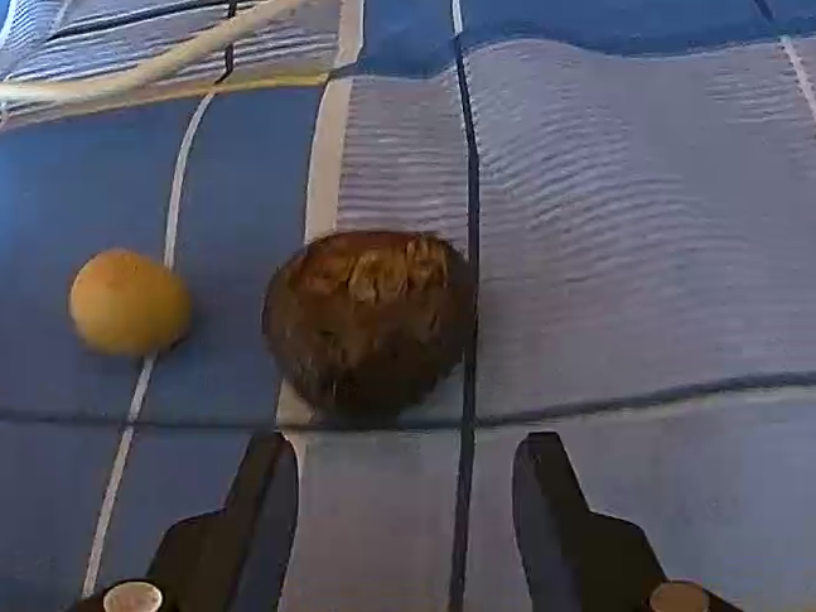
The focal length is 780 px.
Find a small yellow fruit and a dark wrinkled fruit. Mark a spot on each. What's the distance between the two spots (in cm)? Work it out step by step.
Small yellow fruit: pixel (129, 308), depth ≈ 16.7 cm
Dark wrinkled fruit: pixel (367, 319), depth ≈ 14.8 cm
Gap across the image ≈ 5.5 cm
Depth gap = 16.7 - 14.8 = 1.9 cm
Distance = √(gap across the image² + depth gap²) = √(5.5² + 1.9²) = 5.8 cm
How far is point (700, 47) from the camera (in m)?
0.198
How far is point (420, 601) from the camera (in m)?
0.129
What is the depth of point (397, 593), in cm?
13.0
